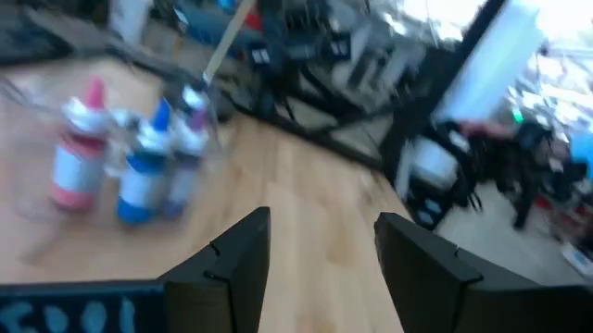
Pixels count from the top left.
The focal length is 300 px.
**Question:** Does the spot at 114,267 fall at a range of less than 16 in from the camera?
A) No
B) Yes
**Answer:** B)

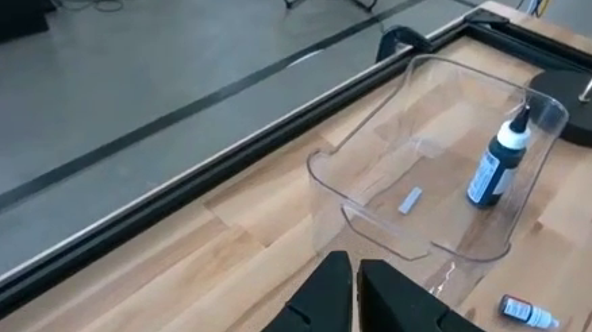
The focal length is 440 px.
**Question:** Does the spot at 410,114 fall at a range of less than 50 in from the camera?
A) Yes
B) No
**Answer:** A)

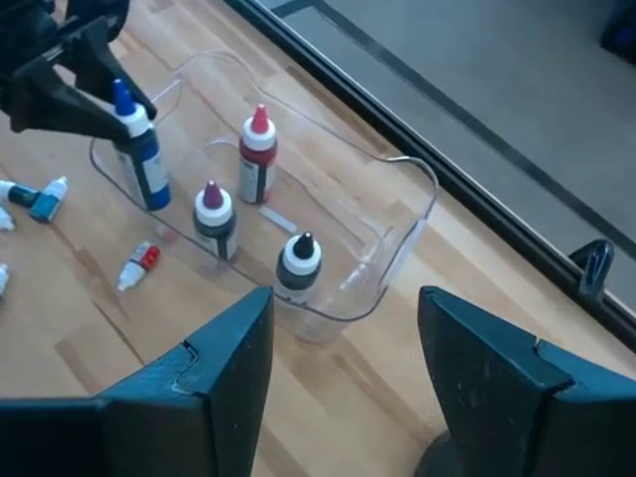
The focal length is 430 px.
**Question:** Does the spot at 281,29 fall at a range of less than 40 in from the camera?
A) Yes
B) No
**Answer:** A)

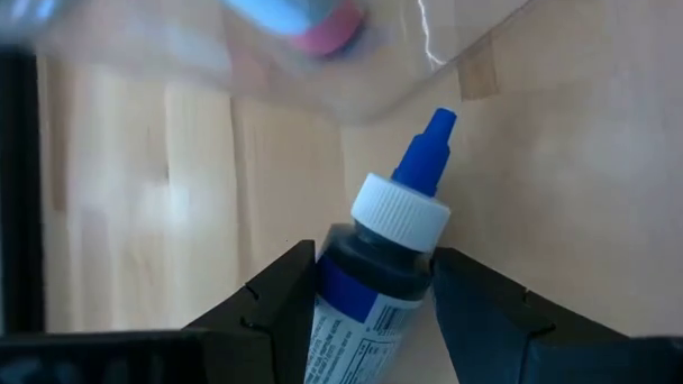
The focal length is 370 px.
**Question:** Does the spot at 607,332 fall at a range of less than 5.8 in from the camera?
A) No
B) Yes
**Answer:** B)

